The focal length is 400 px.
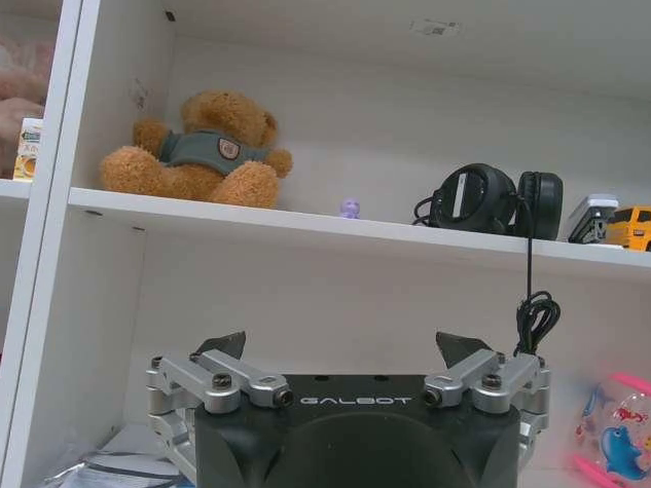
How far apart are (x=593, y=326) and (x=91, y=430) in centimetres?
80.8

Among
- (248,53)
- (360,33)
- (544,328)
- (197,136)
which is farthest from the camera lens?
(248,53)

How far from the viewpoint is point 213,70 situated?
2.254 ft

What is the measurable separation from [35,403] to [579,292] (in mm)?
805

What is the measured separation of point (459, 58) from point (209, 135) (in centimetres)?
43.4

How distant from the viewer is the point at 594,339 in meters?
0.70

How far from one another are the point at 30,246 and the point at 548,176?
599 millimetres

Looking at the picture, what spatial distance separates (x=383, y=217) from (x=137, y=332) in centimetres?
44.7

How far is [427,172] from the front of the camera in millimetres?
707

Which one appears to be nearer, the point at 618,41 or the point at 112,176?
the point at 112,176

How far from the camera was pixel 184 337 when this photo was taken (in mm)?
647

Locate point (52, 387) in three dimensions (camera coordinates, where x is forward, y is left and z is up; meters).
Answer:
(0.427, 0.294, -0.156)

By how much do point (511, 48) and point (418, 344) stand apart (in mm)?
502

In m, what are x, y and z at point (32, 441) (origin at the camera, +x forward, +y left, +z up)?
(0.401, 0.297, -0.201)

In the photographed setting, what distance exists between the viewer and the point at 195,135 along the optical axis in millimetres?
564

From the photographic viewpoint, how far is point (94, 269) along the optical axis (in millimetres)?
492

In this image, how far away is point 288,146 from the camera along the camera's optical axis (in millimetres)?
688

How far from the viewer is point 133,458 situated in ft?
1.51

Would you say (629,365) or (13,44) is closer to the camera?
(13,44)

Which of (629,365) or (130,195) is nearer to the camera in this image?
(130,195)

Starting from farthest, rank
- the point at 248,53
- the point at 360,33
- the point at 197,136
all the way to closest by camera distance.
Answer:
1. the point at 248,53
2. the point at 360,33
3. the point at 197,136

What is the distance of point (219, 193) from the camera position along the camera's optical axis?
49.4 cm

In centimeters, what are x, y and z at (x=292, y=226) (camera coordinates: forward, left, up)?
(43.7, 3.6, 1.9)
